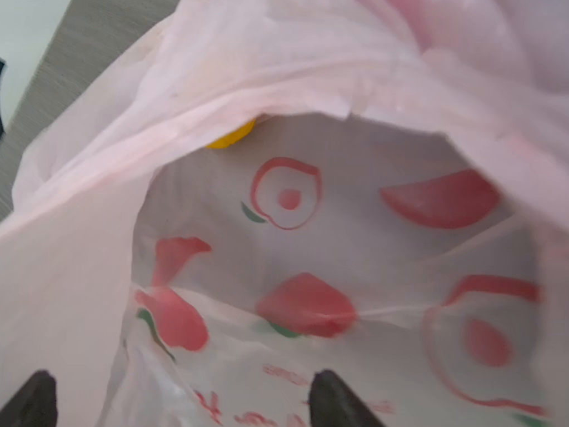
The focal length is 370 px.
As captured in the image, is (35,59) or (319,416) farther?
(35,59)

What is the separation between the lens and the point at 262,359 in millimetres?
258

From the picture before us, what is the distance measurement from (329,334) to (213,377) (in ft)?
0.28

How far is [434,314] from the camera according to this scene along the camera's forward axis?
0.789 feet

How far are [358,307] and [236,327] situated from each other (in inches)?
3.17

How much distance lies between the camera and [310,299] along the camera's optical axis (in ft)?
0.84

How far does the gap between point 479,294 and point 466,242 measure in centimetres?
2.6

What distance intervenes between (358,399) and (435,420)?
0.17m

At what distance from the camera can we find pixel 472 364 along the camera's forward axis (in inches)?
9.22

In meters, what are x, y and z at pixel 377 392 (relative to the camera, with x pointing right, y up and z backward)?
(0.048, -0.094, -0.242)

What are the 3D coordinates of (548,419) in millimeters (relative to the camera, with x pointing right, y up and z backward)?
(119, -89, -224)

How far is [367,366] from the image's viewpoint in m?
0.24

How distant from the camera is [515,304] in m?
0.23

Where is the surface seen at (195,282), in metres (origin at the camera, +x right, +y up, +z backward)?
(-0.067, -0.048, -0.275)

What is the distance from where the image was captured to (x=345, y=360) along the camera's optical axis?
0.813ft

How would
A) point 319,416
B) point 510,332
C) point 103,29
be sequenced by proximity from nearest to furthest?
1. point 319,416
2. point 510,332
3. point 103,29

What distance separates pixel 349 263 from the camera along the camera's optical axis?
25.4 cm

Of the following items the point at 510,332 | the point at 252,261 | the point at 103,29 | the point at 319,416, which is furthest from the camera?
the point at 103,29

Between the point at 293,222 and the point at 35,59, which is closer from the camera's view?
the point at 293,222

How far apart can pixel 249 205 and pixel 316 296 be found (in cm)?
7.2

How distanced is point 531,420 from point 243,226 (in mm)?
174

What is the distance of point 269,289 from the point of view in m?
0.26
